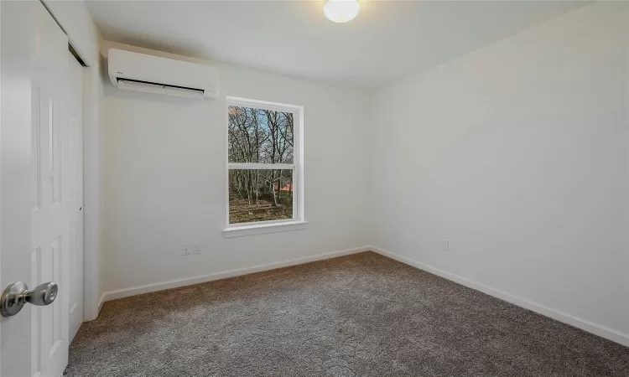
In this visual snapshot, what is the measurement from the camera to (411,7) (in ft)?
6.91

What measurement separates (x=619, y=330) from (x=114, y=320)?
369 centimetres

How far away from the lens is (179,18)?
2246mm

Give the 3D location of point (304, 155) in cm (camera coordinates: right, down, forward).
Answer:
(-13, -42, 367)

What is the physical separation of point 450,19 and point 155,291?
3.56m

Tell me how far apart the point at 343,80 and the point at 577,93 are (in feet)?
7.51

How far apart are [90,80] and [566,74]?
363cm

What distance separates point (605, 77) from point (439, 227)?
1849 mm

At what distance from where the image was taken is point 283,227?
355 centimetres

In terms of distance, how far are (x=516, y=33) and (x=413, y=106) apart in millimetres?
1212

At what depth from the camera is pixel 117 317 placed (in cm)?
230

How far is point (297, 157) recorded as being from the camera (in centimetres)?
376

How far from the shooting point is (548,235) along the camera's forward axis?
2.35 metres

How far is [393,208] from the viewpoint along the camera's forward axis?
3.87 meters

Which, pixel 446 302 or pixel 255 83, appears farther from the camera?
pixel 255 83

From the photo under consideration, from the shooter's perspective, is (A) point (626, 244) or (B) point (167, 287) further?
(B) point (167, 287)

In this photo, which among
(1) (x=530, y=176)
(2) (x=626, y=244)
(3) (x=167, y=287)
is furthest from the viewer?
(3) (x=167, y=287)

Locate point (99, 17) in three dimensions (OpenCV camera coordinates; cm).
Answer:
(-166, -133, 222)

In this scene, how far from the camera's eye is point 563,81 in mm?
2246

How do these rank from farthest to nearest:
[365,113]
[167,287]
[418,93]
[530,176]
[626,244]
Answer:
[365,113], [418,93], [167,287], [530,176], [626,244]

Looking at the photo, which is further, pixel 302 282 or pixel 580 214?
pixel 302 282

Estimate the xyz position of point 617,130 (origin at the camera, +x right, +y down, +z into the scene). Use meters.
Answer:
(2.09, -0.40, 1.99)

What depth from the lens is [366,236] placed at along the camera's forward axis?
4.24 meters
